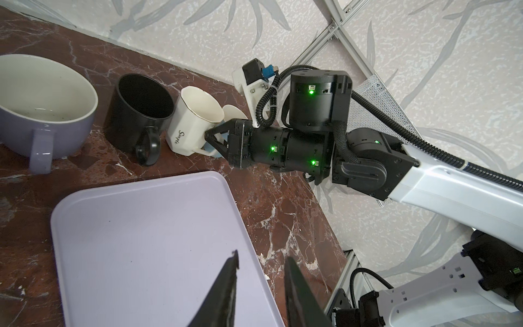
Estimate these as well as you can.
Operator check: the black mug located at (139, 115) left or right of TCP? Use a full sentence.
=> To line up with the black mug located at (139, 115), the gripper must shift left.
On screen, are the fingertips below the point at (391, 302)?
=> No.
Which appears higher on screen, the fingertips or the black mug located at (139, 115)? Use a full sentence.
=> The black mug located at (139, 115) is higher in the picture.
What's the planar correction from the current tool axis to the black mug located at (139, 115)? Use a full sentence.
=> The in-plane displacement from the gripper axis to the black mug located at (139, 115) amounts to 17.1 cm left and 2.7 cm up.
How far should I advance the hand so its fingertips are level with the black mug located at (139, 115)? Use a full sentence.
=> To be level with the black mug located at (139, 115), the gripper must still advance 19.7 cm.
